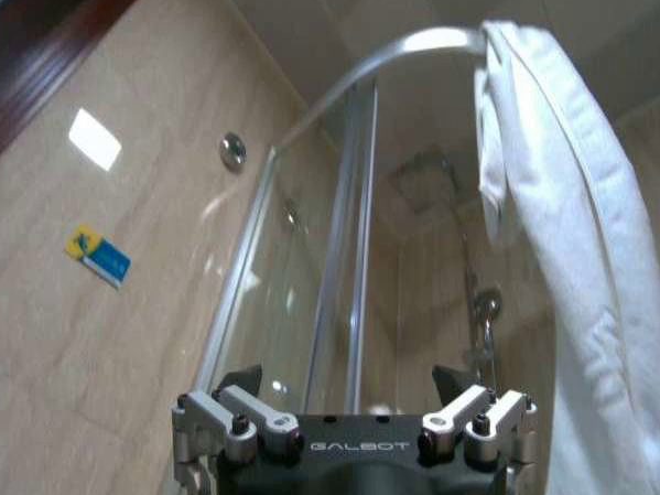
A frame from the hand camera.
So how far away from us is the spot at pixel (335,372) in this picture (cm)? 61.8 cm.
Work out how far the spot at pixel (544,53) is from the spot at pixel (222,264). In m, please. 0.902 m.
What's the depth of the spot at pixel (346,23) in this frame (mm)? 1350 mm.
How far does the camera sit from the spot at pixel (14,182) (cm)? 71.2 cm.
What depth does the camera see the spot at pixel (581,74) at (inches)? 52.1 in.
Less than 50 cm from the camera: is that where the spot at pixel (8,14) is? No.
